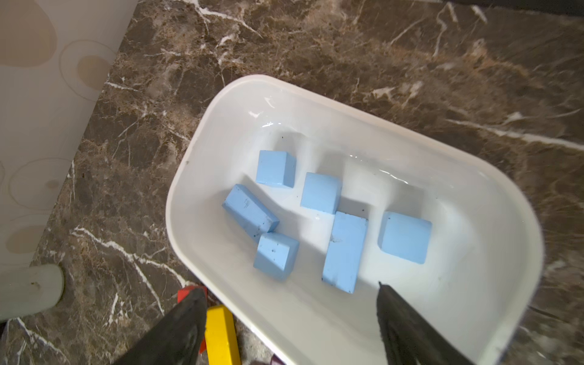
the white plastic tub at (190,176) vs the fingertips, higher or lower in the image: higher
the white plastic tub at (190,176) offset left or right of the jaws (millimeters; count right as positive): -100
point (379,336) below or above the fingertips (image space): below
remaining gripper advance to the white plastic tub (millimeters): 117
